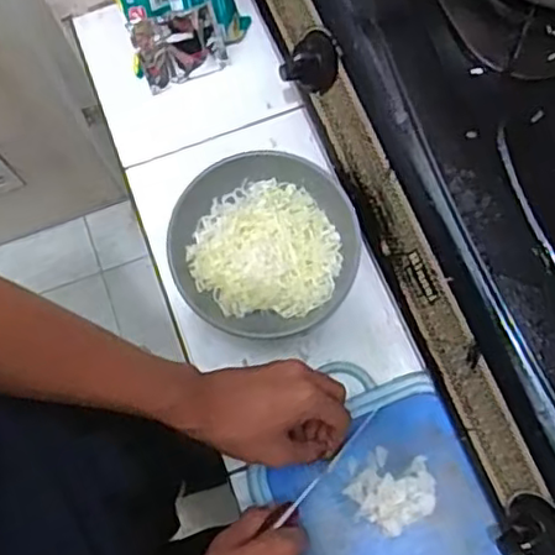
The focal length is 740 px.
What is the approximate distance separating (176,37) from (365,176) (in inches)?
8.75

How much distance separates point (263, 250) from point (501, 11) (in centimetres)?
27.6

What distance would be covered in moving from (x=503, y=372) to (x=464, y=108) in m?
0.208

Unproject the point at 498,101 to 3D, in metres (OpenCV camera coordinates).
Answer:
(0.175, -0.139, 0.583)

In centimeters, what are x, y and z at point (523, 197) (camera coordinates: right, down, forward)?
(19.0, -6.2, 57.2)

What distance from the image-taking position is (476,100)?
0.585 m

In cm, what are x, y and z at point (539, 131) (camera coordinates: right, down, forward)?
(20.6, -11.5, 58.0)

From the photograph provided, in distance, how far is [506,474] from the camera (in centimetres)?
58.4

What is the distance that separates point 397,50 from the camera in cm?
60.9

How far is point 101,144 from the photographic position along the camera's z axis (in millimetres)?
1207

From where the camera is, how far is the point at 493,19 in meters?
0.594

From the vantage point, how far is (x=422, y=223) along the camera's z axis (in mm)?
589

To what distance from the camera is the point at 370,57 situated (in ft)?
2.021

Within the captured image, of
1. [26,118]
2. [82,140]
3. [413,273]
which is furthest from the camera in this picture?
[82,140]

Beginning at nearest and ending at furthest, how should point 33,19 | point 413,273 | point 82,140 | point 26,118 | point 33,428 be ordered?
point 33,428
point 413,273
point 33,19
point 26,118
point 82,140

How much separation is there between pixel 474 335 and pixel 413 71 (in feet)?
0.719

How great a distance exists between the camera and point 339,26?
62.2 cm

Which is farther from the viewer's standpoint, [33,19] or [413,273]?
[33,19]

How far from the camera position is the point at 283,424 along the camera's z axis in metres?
0.556

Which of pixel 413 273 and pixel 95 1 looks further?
pixel 95 1

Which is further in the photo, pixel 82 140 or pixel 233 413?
pixel 82 140

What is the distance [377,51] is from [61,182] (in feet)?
2.678

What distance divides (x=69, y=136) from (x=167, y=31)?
0.507 meters
